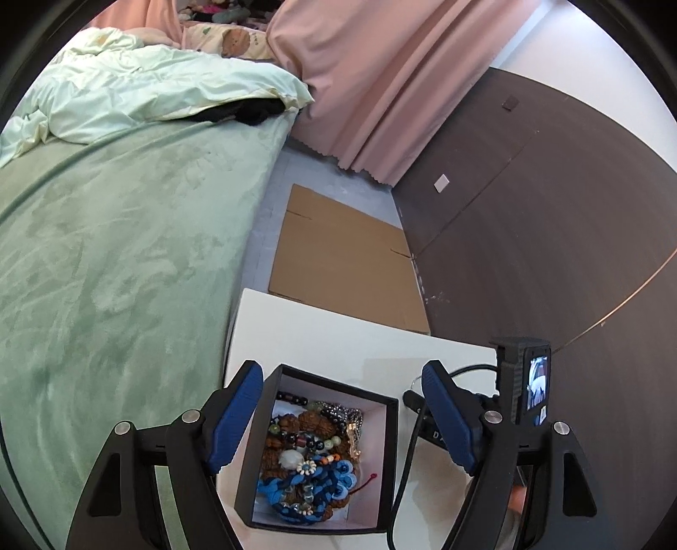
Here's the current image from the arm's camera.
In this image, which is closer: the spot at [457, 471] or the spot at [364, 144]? the spot at [457, 471]
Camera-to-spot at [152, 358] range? 172 millimetres
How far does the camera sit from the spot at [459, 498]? 221 millimetres
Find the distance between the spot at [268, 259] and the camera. 871 millimetres
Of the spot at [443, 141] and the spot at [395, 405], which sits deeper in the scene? the spot at [443, 141]
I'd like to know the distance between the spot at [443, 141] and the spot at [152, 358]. 1631 millimetres
